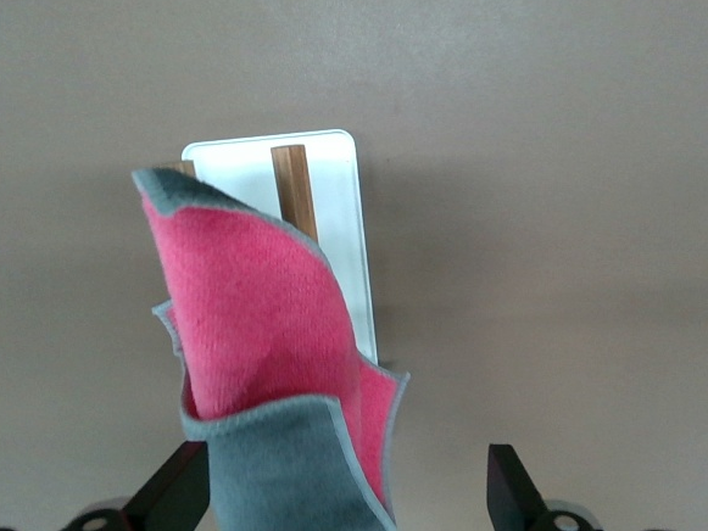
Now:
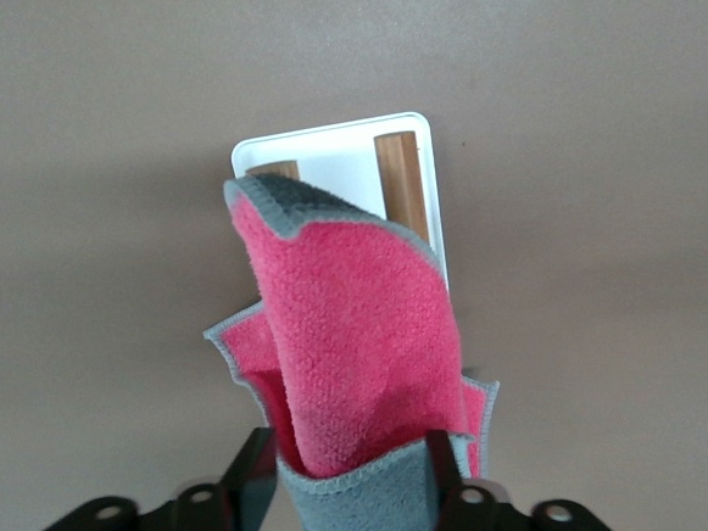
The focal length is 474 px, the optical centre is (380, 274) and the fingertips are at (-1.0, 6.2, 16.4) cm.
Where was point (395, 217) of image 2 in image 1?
[285, 214]
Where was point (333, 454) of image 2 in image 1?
[216, 400]
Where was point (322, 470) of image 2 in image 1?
[207, 414]
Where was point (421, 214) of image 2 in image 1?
[307, 213]
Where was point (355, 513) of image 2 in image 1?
[233, 454]
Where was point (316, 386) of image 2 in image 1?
[201, 341]
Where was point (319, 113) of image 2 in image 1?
[262, 125]
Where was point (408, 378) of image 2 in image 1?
[292, 347]
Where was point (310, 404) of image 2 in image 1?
[196, 357]
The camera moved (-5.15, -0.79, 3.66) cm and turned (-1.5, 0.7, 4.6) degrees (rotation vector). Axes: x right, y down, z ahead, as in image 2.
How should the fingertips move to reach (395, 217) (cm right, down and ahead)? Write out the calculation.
Same point in image 1: (285, 214)
Lens distortion: small
Without the rotation = (285, 214) rotated by (1.5, -0.7, -4.6) degrees = (274, 209)
Shift in x = 274 − 395 = -121 px
Pixels from centre = 274 − 380 = -106 px
Depth = (focal length × move right − pixels from centre × move ahead) / shift = (474 × (-5.15) − (-106) × 3.66) / (-121) = (-2441.1 − (-387.96)) / (-121) = -2053.14 / (-121) = 17.0 cm
Right of the camera = (x − centre x) × depth / focal length = (395 − 380) × 17.0 / 474 = 0.5 cm
Down from the camera = (y − centre y) × depth / focal length = (217 − 274) × 17.0 / 474 = -2.0 cm
Offset = (right, down, depth) − fingertips = (0.5, -2.0, 17.0) − (-1.0, 6.2, 16.4) = (1.5, -8.2, 0.6) cm
Between the fingers? no
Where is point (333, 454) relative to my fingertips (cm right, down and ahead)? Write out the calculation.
Same point in image 1: (216, 400)
Lens distortion: small
Without the rotation = (216, 400) rotated by (1.5, -0.7, -4.6) degrees = (221, 400)
Shift in x = 221 − 333 = -112 px
Pixels from centre = 221 − 380 = -159 px
Depth = (focal length × move right − pixels from centre × move ahead) / shift = (474 × (-5.15) − (-159) × 3.66) / (-112) = (-2441.1 − (-581.94)) / (-112) = -1859.16 / (-112) = 16.6 cm
Right of the camera = (x − centre x) × depth / focal length = (333 − 380) × 16.6 / 474 = -1.6 cm
Down from the camera = (y − centre y) × depth / focal length = (454 − 274) × 16.6 / 474 = 6.3 cm
Offset = (right, down, depth) − fingertips = (-1.6, 6.3, 16.6) − (-1.0, 6.2, 16.4) = (-0.6, 0.1, 0.2) cm
Between the fingers? yes
